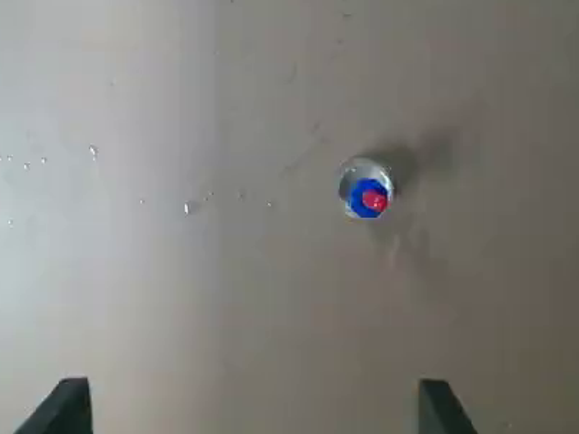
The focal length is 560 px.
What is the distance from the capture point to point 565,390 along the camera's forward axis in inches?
25.44

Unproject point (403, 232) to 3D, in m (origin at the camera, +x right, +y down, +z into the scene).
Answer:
(0.125, 0.017, 0.610)

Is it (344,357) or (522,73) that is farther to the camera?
(344,357)

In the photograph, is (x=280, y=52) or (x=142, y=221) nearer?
(x=280, y=52)

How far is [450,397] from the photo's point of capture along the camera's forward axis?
4.91 inches

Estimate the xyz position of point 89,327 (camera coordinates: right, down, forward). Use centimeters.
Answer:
(-23.2, 12.8, 64.8)

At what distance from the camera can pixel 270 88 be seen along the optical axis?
58.0 centimetres

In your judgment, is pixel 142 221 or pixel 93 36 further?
pixel 142 221

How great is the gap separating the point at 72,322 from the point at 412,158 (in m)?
0.43

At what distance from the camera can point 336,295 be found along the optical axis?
24.77 inches

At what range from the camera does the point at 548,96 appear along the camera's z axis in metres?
0.57

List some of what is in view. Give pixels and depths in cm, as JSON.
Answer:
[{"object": "dropper bottle", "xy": [367, 194], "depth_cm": 49.4}]

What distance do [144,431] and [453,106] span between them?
20.49 inches

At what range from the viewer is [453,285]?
622 mm

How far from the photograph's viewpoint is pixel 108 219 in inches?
24.35

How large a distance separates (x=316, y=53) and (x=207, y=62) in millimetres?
114

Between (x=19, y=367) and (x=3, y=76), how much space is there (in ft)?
1.11

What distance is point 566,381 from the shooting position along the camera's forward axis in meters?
0.64
